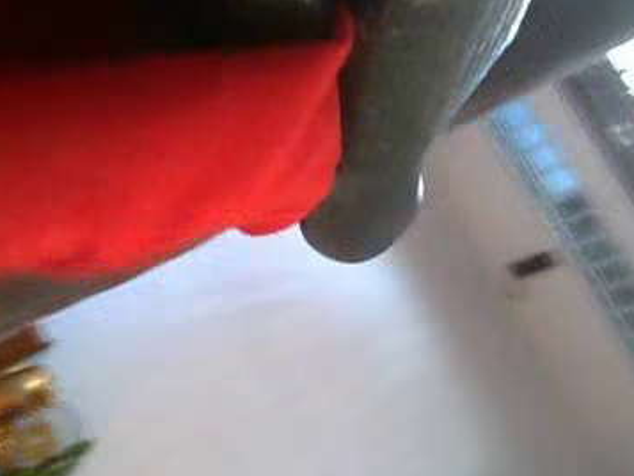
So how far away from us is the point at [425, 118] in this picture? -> approx. 7 centimetres
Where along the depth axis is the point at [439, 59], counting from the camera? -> approx. 7 centimetres
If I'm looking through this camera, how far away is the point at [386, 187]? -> approx. 8 centimetres
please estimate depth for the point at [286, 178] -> approx. 7 centimetres
